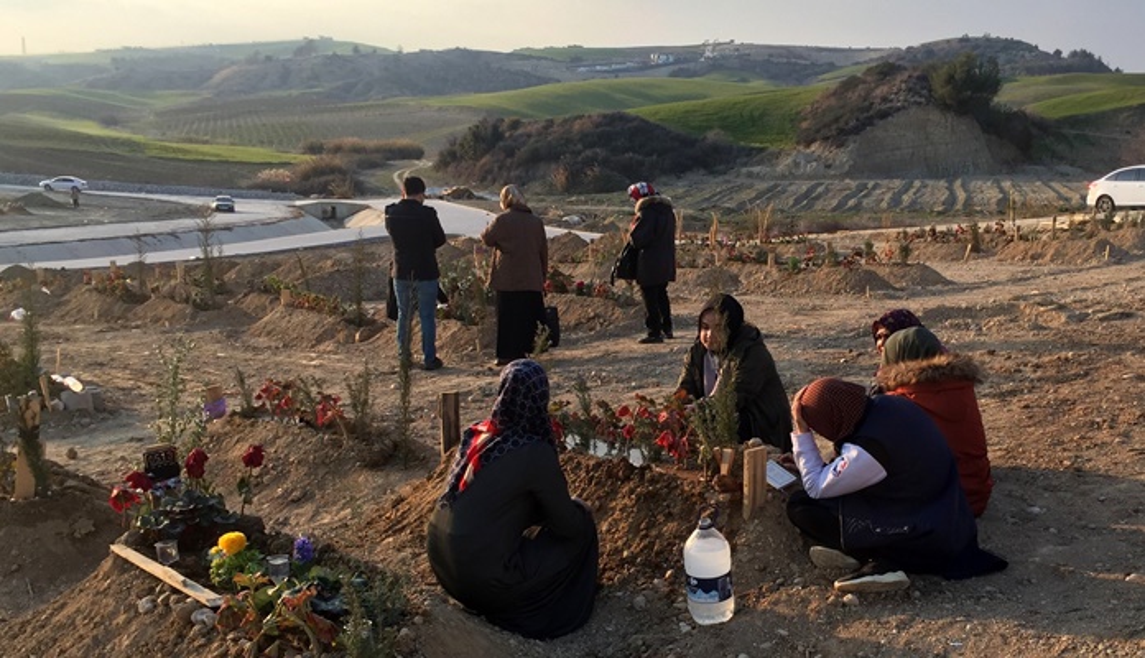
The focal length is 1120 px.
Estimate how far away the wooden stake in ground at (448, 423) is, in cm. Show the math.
Opposite edges: (448, 391), (450, 451)
Actual size ≈ 34.7 cm
Size in pixels = sqrt((450 - 448)^2 + (451 - 391)^2) = 60 px
Depth = focal length * actual size / size in pixels = 1120 * 34.7 / 60 = 647.7 cm
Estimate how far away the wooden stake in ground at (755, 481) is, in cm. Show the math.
Opposite edges: (753, 445), (751, 518)
Actual size ≈ 32.7 cm
Size in pixels = sqrt((753 - 751)^2 + (518 - 445)^2) = 73 px
Depth = focal length * actual size / size in pixels = 1120 * 32.7 / 73 = 501.7 cm
